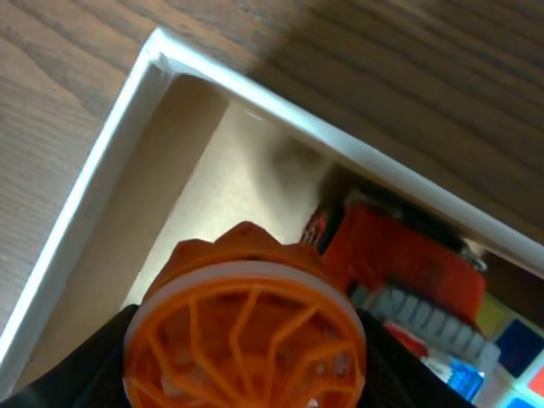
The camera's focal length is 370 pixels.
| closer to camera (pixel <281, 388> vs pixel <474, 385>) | Pixel <281, 388> |
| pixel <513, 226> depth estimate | 6.5 in |
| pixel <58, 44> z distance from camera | 6.0 in |
